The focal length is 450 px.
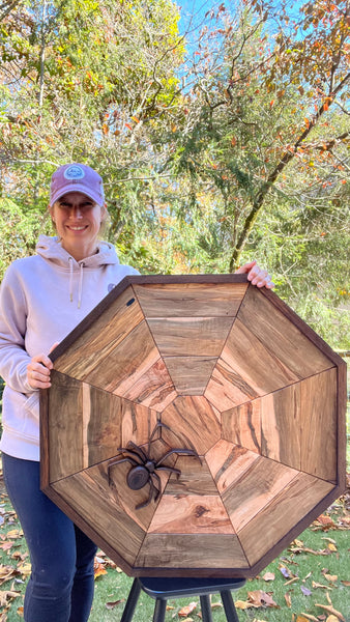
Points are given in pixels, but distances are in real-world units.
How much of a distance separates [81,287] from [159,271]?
5.44m

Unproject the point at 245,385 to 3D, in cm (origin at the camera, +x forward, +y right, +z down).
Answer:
(129, 20, 21)

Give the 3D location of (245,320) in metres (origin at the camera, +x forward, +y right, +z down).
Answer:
(1.29, 0.20, 0.03)

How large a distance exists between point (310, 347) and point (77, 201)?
3.68ft

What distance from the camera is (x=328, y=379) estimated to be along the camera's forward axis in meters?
1.27

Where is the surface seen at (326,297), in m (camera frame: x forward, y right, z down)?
(10.37, 3.46, -0.32)

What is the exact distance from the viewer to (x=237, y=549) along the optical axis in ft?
4.23

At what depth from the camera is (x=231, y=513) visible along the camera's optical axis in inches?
50.6

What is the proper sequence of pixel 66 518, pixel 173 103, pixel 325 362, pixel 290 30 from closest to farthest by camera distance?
pixel 325 362 < pixel 66 518 < pixel 290 30 < pixel 173 103

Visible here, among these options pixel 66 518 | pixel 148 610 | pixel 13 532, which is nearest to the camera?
pixel 66 518

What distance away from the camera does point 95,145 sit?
21.2 feet

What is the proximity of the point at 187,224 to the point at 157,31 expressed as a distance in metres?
3.34

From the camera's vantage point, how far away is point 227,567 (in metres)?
1.30

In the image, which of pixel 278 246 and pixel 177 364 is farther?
pixel 278 246

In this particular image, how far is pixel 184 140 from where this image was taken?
663cm

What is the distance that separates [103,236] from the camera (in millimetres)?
2189

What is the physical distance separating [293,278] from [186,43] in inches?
192

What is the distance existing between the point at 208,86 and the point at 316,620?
264 inches

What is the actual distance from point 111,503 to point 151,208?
614 cm

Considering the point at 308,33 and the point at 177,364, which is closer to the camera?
the point at 177,364

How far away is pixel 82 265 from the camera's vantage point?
1.90 meters

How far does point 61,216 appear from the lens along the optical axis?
1.87 m
